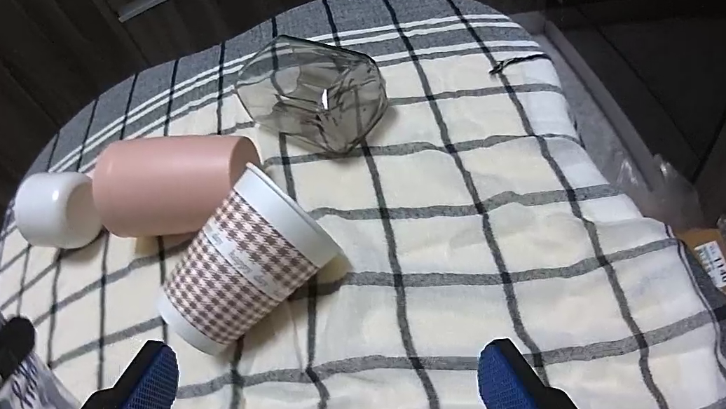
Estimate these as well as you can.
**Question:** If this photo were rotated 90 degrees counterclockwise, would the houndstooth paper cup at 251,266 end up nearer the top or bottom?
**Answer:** bottom

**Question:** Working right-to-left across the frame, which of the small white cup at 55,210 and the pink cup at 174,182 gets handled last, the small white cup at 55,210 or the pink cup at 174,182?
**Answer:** the small white cup

